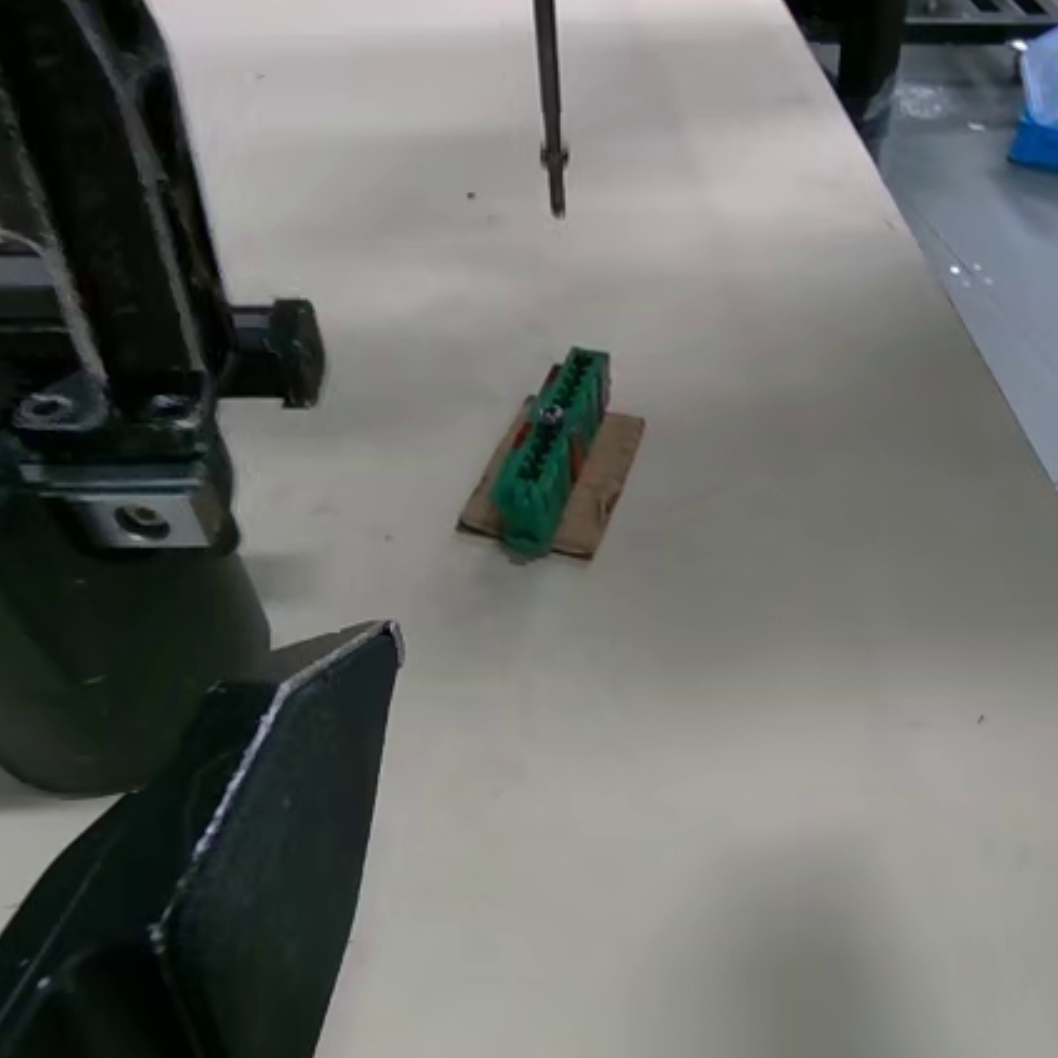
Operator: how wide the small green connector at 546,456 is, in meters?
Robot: 0.013 meters
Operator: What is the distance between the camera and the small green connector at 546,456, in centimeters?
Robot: 18.3 centimeters
